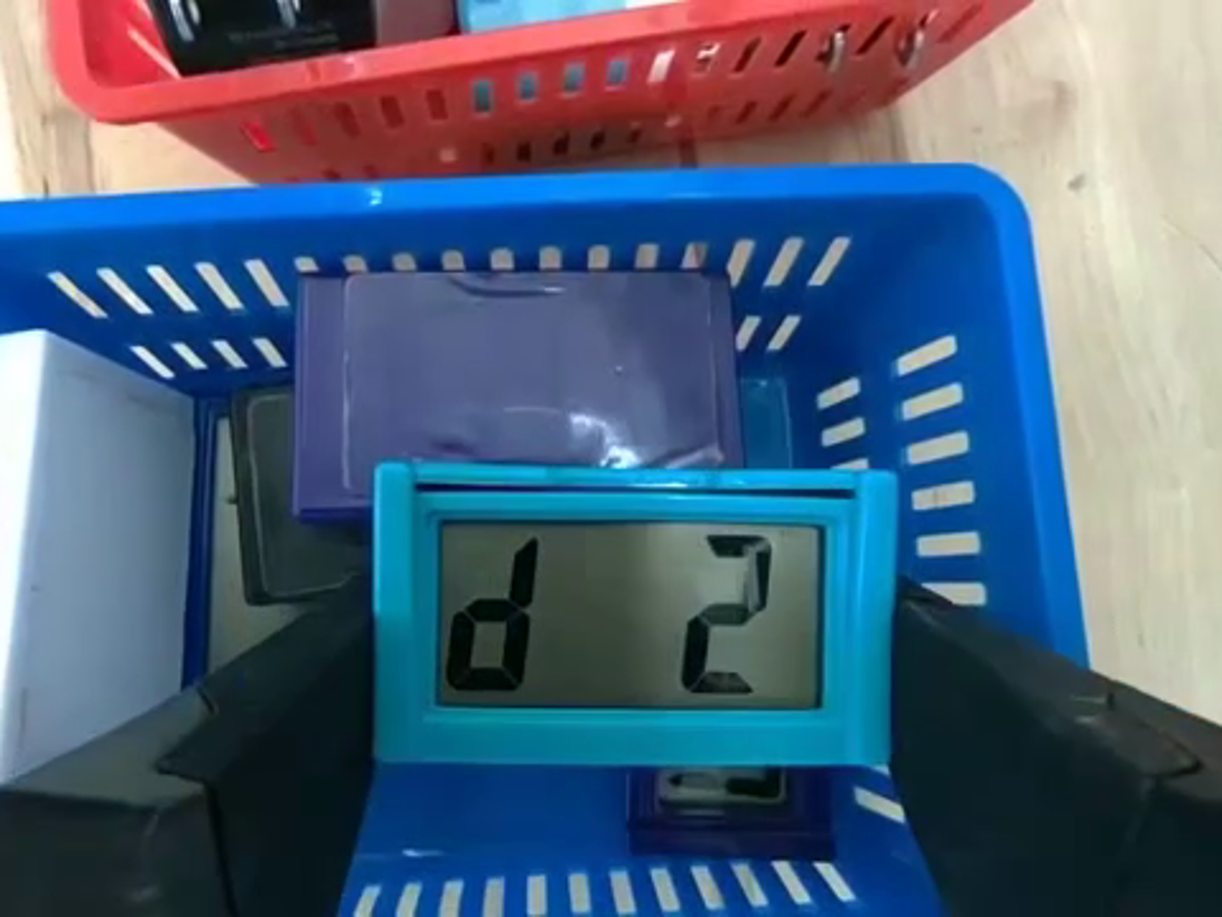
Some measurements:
The length of the grey display at x=655, y=615 is about 0.04 m.
The grey display at x=655, y=615 measures 0.02 m across.
The depth at the grey display at x=655, y=615 is 0.09 m.
